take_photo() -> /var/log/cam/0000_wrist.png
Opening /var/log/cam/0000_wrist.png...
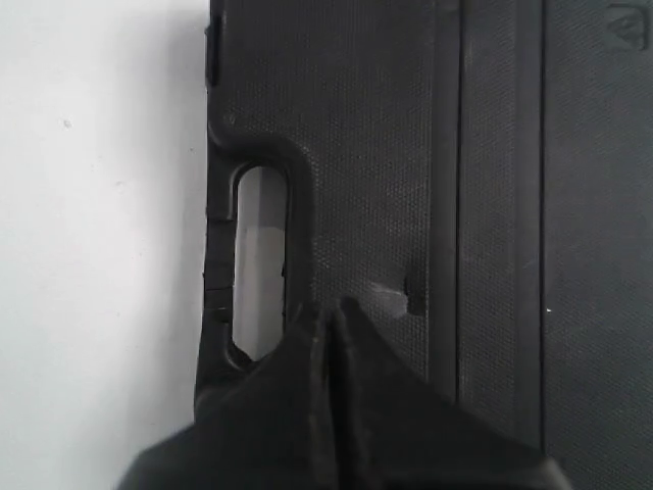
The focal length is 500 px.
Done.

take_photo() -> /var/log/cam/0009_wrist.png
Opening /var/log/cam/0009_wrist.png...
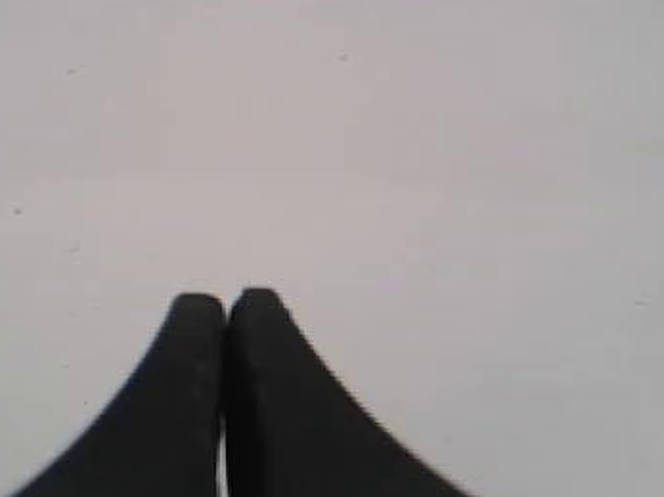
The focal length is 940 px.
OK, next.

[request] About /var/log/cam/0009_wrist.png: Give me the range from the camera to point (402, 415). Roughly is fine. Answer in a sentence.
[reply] The camera depth at point (402, 415) is 35cm.
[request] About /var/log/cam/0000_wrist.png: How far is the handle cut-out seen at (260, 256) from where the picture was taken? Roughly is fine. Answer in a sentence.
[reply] Seen from the camera, the handle cut-out seen at (260, 256) lies at a depth of 27cm.
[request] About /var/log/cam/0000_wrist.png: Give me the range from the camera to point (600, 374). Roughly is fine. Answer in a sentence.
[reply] Point (600, 374) has a depth from the camera of 23cm.
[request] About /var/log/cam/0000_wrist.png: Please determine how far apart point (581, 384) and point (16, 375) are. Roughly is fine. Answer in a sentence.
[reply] The estimated distance from point (16, 375) to point (581, 384) is 28cm.
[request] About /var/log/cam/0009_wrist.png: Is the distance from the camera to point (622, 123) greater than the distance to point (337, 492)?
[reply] yes
